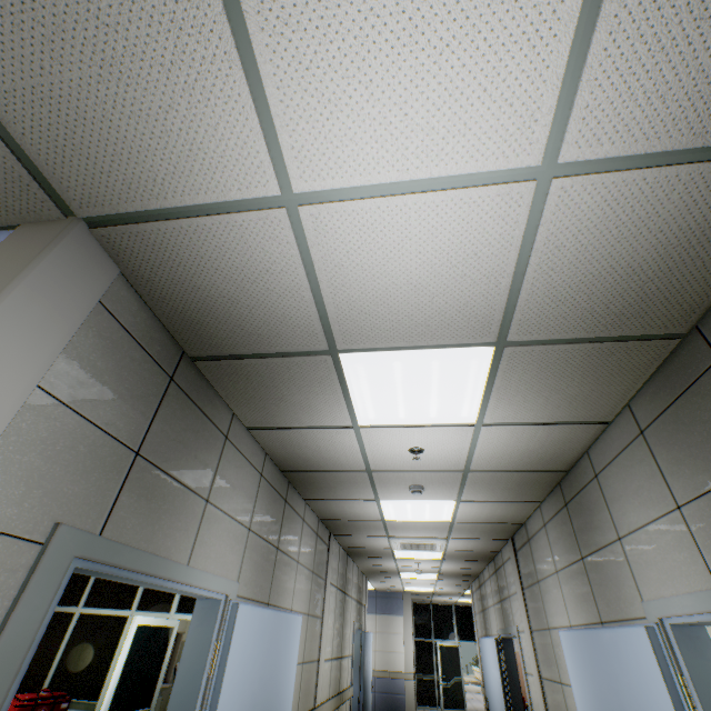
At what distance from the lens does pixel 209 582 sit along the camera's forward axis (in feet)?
8.07

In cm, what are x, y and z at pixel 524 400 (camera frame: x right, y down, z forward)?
(122, 32, 256)

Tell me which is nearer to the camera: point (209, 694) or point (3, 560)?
point (3, 560)

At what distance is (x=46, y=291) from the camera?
1.43m

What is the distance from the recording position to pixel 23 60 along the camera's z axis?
3.77ft

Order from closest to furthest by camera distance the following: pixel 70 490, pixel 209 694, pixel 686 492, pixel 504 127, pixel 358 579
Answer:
1. pixel 504 127
2. pixel 70 490
3. pixel 686 492
4. pixel 209 694
5. pixel 358 579

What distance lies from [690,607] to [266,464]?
3220 millimetres

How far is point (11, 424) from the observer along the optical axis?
1306 mm

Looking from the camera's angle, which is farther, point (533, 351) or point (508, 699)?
point (508, 699)

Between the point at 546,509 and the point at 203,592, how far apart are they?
3757 mm

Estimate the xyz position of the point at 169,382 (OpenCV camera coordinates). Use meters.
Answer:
(-1.14, 0.17, 2.18)

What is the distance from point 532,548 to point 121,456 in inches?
200

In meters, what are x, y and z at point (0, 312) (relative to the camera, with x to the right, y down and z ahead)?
(-1.26, -0.15, 1.27)

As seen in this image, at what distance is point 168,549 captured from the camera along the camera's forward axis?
6.90 ft

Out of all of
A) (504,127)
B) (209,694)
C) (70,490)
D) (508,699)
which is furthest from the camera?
(508,699)

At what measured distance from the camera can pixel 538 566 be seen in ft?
15.0

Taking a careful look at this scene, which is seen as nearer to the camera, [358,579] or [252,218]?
[252,218]

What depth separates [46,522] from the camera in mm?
1412

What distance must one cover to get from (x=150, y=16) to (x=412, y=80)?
0.80m

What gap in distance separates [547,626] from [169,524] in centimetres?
472

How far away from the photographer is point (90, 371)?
5.39 ft

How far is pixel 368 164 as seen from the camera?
1348 millimetres

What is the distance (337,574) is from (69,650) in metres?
4.37
